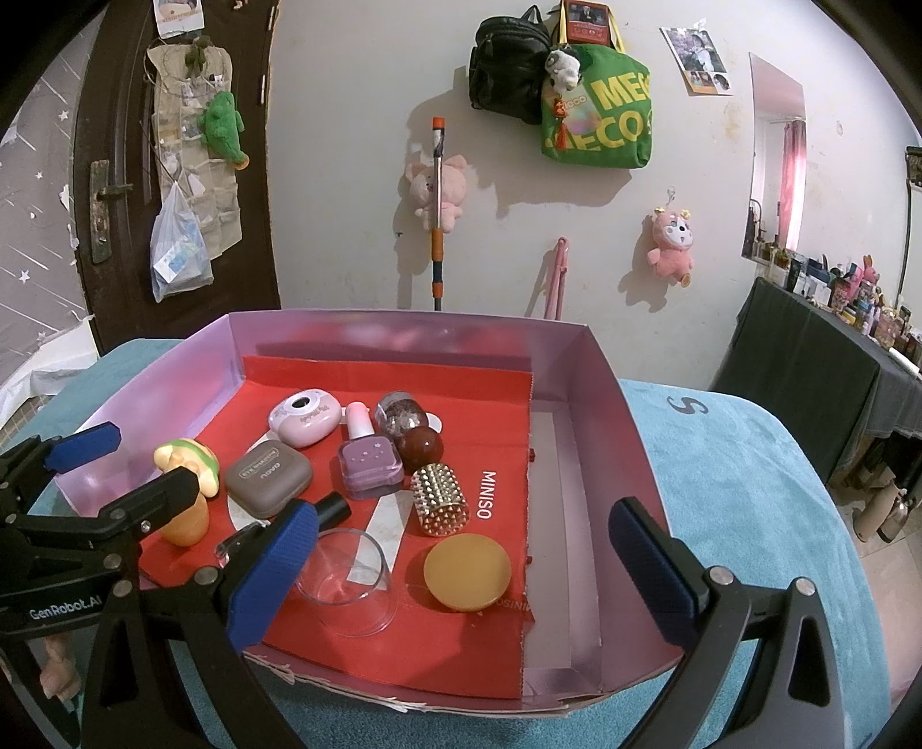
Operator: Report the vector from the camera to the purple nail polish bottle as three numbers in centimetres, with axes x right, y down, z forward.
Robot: (-5.2, 3.5, 19.4)
